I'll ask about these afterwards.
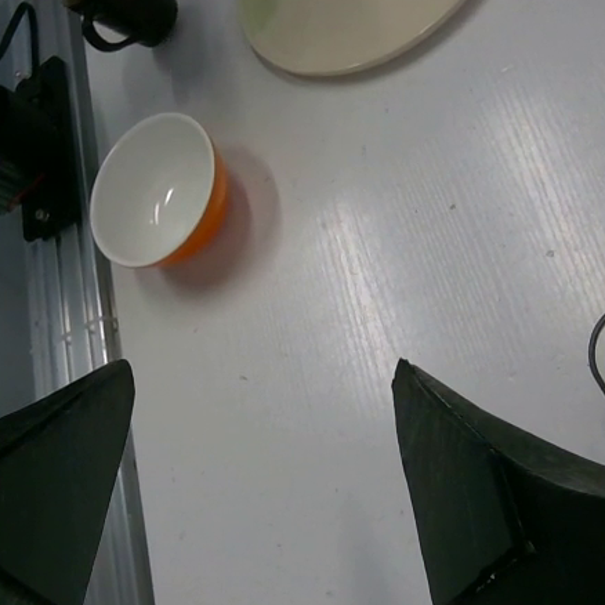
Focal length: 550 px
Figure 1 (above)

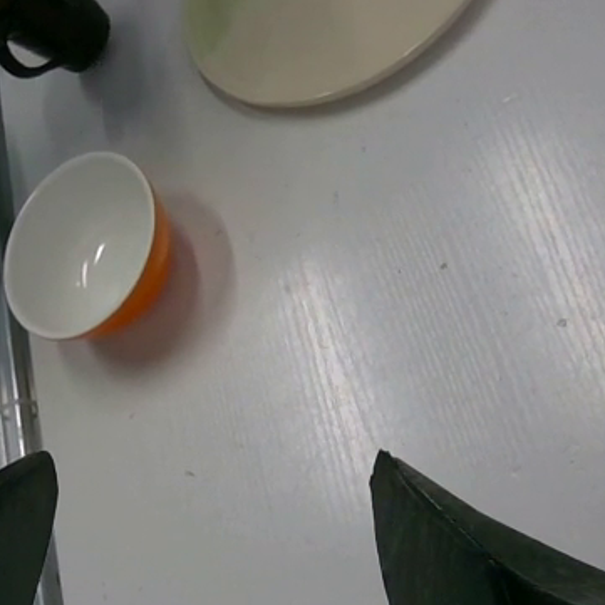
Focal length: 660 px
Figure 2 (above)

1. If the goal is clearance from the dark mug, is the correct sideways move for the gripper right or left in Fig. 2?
right
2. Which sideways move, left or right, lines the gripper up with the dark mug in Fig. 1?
left
